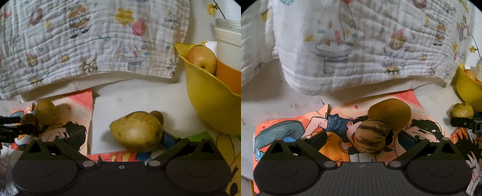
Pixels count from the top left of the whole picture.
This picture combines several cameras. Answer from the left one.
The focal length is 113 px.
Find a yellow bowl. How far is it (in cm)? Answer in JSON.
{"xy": [210, 108], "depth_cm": 11.6}
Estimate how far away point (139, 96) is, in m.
0.233
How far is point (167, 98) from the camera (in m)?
0.215
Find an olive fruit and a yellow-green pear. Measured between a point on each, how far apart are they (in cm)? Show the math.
Olive fruit: at (45, 112), depth ~ 19.0 cm
Yellow-green pear: at (136, 131), depth ~ 11.9 cm
Gap across the image ~ 17.1 cm
Depth gap = 19.0 - 11.9 = 7.1 cm
Total distance = sqrt(gap across the image**2 + depth gap**2) = sqrt(17.1**2 + 7.1**2) = 18.5 cm
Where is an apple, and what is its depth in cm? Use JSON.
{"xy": [202, 58], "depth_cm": 12.5}
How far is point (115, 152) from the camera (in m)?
0.149
